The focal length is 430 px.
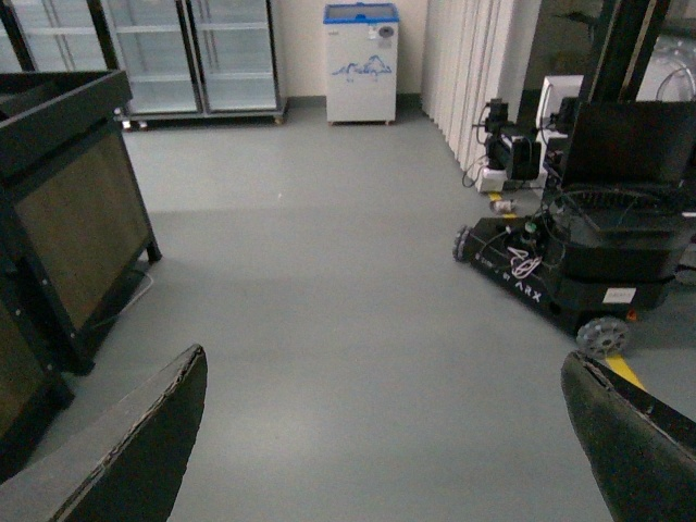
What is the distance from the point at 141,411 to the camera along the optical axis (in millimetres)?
75

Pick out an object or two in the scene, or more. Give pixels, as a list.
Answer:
- white-and-blue freezer [362,61]

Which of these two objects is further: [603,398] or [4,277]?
[4,277]

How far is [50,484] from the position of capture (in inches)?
2.39

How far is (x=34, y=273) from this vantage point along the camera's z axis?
3.304ft

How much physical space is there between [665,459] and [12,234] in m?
1.19

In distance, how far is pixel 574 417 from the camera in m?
0.10

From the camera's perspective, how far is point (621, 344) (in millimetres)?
1152

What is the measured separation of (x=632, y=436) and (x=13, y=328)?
1203mm

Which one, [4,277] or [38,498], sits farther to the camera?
[4,277]

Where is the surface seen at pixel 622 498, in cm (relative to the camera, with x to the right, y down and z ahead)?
(5.2, 4.4, 8.1)

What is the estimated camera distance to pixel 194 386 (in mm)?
91

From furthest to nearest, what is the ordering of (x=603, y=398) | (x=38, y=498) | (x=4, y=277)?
(x=4, y=277) → (x=603, y=398) → (x=38, y=498)

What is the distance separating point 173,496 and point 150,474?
0.040ft

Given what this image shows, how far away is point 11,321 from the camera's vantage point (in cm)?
95.9

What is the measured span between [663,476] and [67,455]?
0.10 m

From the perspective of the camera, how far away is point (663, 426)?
0.07 metres

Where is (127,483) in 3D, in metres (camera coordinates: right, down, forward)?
(-0.036, 0.036, 0.070)
